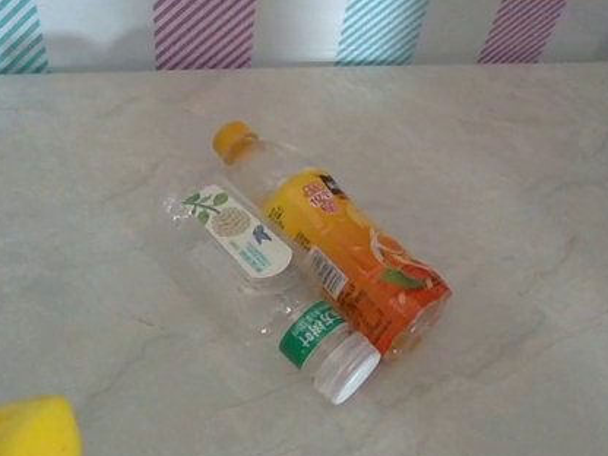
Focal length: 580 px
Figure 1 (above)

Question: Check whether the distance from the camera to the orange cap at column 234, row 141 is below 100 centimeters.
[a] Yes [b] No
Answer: a

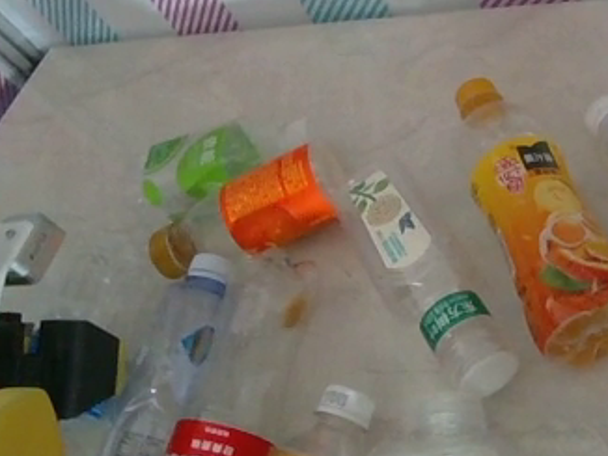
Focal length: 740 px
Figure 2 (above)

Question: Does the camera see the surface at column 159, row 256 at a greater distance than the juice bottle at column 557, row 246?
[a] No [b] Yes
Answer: b

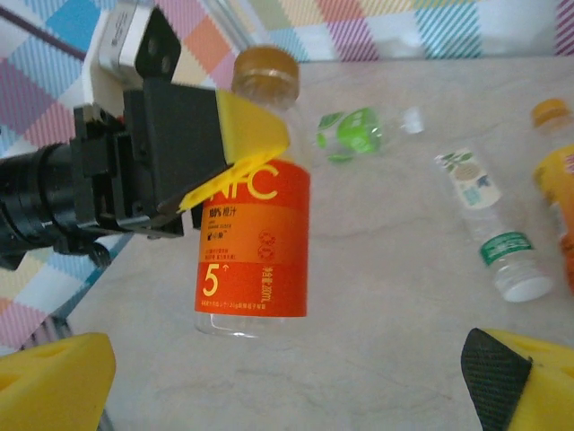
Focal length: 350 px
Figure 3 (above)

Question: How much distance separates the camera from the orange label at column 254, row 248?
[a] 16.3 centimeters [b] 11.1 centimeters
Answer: a

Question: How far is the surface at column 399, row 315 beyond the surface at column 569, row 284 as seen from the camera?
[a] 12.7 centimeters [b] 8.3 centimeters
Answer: b

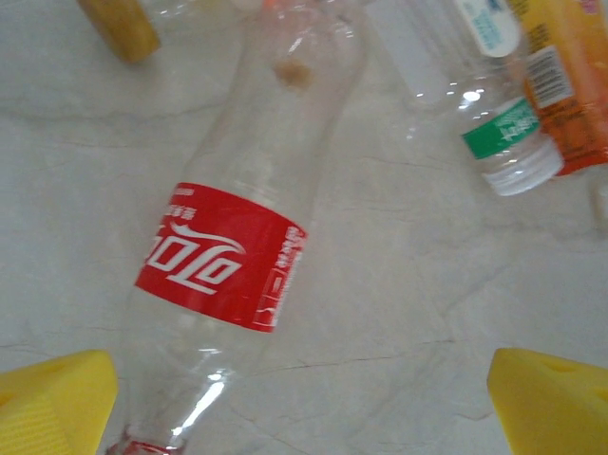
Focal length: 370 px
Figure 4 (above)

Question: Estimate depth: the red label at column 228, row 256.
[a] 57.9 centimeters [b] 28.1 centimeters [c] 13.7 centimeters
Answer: c

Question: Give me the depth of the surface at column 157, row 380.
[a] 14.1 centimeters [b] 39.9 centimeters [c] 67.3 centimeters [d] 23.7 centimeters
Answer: a

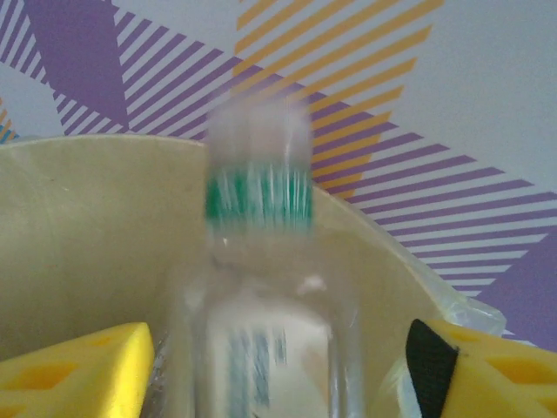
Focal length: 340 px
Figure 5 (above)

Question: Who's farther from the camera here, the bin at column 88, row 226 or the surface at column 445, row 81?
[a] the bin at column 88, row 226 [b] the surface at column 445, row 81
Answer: a

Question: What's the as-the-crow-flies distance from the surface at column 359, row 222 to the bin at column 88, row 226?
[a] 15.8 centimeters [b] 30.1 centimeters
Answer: a

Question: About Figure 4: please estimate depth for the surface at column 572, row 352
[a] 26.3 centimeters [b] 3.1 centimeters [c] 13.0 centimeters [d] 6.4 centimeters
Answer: a

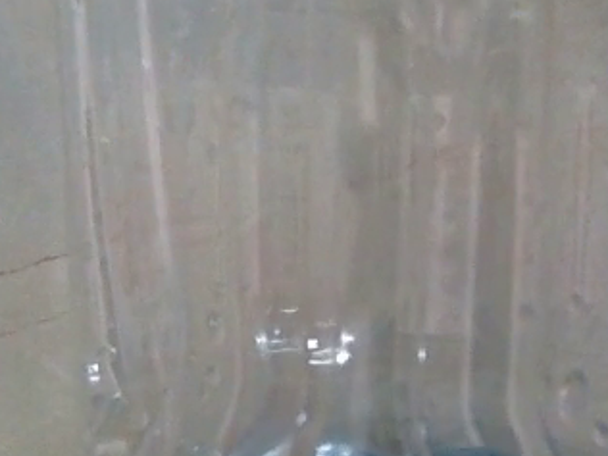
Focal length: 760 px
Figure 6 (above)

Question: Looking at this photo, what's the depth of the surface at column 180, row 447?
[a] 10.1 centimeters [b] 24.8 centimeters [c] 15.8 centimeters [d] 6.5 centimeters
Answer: a

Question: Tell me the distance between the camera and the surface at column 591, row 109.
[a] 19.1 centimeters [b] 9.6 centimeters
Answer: b

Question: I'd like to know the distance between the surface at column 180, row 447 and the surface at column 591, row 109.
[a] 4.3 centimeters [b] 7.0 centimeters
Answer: b

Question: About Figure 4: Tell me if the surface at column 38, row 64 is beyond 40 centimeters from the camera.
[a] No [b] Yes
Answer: a

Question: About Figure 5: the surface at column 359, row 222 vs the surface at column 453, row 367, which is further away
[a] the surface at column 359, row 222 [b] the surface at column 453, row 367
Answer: a

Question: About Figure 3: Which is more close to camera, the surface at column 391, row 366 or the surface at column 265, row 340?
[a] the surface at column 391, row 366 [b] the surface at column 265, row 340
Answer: a

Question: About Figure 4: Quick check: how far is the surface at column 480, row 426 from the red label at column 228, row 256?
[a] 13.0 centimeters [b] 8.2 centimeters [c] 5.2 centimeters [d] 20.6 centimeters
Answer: d

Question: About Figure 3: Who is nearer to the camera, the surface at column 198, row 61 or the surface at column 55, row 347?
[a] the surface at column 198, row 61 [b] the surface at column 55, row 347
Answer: b

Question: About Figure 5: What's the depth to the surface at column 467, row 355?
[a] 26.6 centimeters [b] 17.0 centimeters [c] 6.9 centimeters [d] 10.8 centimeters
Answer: c

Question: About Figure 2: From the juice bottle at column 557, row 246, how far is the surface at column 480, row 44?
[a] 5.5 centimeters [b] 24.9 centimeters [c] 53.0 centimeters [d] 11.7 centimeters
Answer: b

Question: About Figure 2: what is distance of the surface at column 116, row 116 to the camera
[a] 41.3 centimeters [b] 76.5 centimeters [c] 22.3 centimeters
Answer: b

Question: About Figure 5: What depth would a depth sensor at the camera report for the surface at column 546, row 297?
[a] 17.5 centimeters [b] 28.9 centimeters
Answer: a

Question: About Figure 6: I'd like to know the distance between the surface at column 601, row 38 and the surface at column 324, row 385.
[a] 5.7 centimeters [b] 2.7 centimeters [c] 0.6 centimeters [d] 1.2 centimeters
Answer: a

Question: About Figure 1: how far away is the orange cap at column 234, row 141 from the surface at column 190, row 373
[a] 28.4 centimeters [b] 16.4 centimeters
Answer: b

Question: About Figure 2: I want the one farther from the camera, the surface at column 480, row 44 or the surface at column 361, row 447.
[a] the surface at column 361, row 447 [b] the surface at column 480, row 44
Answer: b

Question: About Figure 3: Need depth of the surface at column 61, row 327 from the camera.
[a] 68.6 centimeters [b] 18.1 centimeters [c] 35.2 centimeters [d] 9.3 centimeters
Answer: a

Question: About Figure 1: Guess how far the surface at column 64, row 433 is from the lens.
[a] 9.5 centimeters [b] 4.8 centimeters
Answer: a

